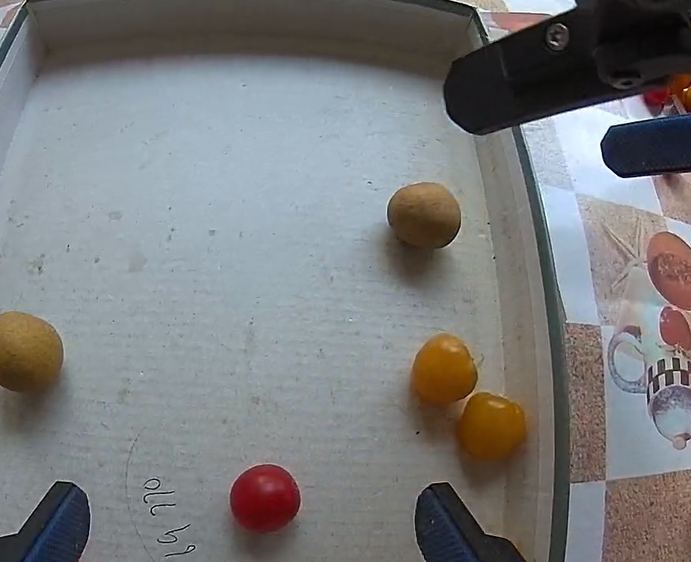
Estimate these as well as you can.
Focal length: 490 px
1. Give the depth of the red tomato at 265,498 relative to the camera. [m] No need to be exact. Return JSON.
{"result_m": 0.12}
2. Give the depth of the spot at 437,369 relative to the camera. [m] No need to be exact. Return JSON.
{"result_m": 0.15}
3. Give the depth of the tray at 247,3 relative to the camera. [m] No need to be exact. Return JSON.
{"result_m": 0.19}
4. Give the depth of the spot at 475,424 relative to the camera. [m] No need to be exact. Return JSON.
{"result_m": 0.15}
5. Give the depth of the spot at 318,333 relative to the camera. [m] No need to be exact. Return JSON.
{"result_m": 0.16}
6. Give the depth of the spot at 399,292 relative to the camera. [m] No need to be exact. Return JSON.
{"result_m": 0.17}
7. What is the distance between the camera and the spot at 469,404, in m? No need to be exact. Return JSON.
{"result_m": 0.15}
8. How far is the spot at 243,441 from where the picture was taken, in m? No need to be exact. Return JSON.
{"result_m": 0.14}
